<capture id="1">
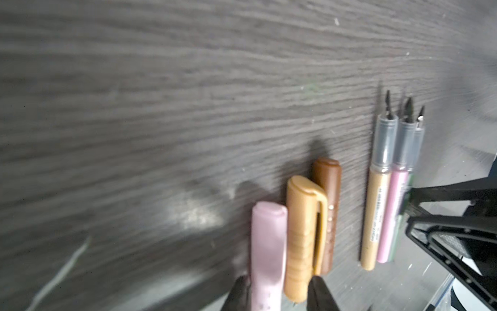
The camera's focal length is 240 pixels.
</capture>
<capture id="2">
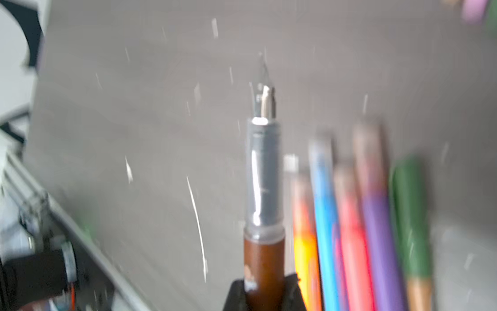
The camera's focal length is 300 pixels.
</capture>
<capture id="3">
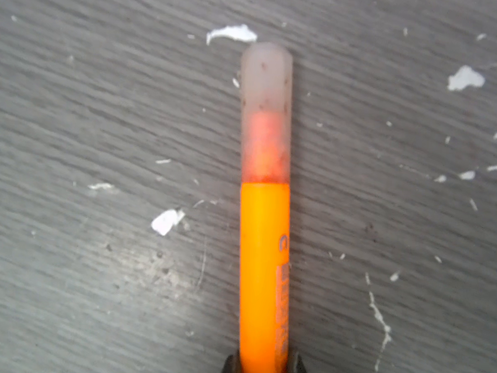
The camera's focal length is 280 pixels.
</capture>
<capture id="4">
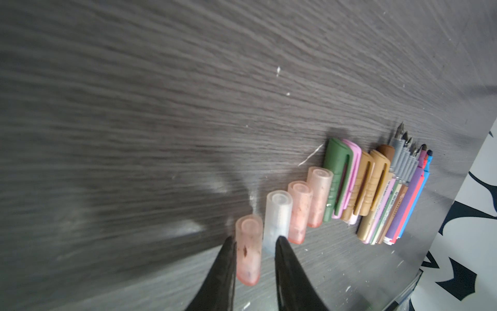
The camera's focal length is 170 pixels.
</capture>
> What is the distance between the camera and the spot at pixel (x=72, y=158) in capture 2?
The distance between the lens and the spot at pixel (x=72, y=158) in capture 2 is 16.9in.
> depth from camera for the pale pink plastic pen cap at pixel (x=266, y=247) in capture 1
Relative to the camera, the pale pink plastic pen cap at pixel (x=266, y=247) in capture 1 sits at a depth of 3.5in.
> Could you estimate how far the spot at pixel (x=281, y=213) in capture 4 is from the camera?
The spot at pixel (x=281, y=213) in capture 4 appears at a camera distance of 3.9in.
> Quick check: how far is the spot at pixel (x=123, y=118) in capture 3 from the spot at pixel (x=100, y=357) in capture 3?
The straight-line distance between the spot at pixel (x=123, y=118) in capture 3 and the spot at pixel (x=100, y=357) in capture 3 is 3.1in.
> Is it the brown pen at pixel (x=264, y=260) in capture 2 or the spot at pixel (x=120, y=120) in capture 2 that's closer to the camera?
Checking the brown pen at pixel (x=264, y=260) in capture 2 against the spot at pixel (x=120, y=120) in capture 2, the one with less depth is the brown pen at pixel (x=264, y=260) in capture 2.
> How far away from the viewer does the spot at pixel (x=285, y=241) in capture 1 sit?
Measured from the camera, the spot at pixel (x=285, y=241) in capture 1 is 3.6in away.
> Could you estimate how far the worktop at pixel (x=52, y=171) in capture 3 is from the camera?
The camera is separated from the worktop at pixel (x=52, y=171) in capture 3 by 3.9in.
